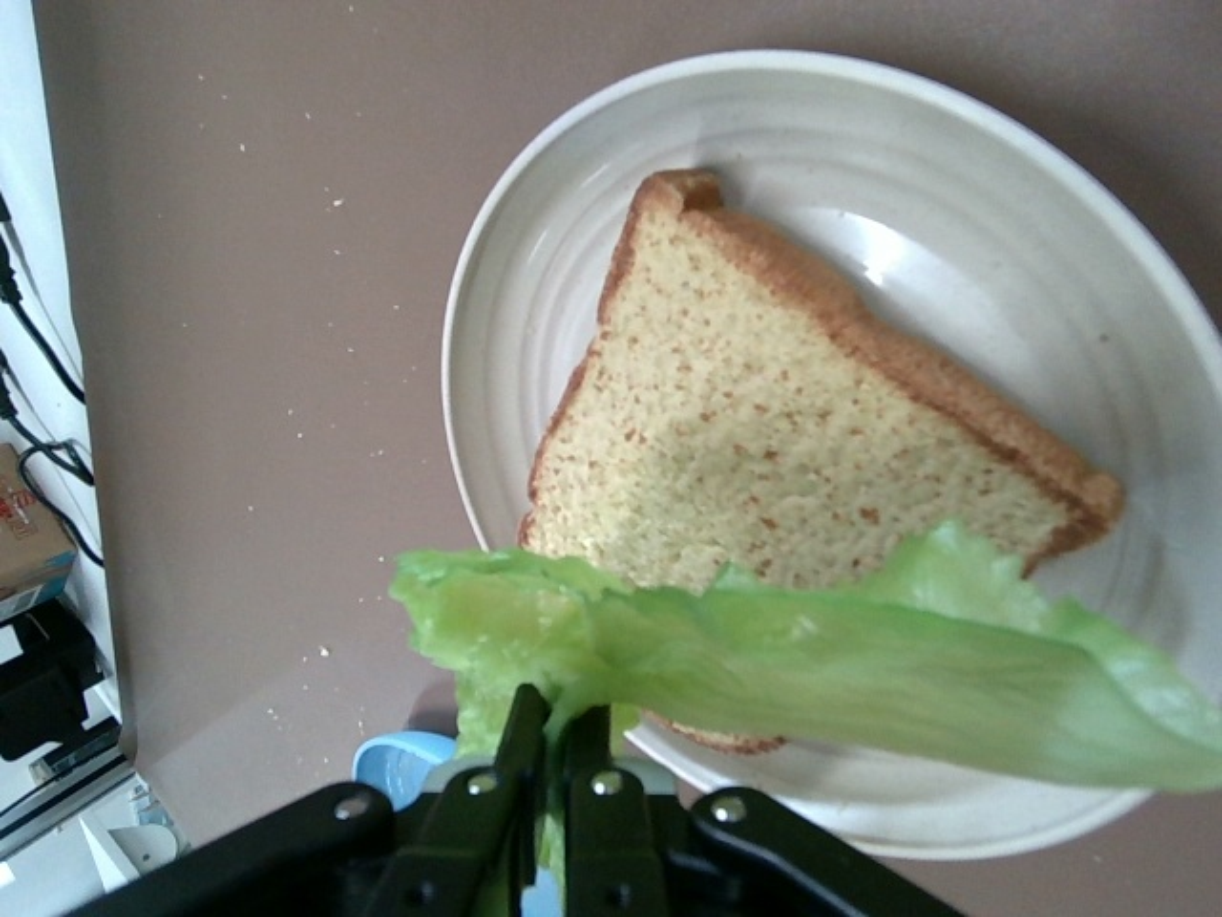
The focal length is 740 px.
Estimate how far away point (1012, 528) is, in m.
0.144
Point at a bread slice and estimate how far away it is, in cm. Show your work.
Location: (764, 478)
Endpoints: (588, 348), (1092, 542)
Size in the image = √((1092 − 588)² + (542 − 348)²) = 540 px
Actual size ≈ 11.7 cm
Depth = focal length × actual size / size in the image = 740 × 11.7 / 540 = 16.0 cm
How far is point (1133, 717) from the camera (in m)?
0.129
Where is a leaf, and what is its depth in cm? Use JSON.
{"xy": [860, 660], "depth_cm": 14.1}
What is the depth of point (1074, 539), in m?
0.139
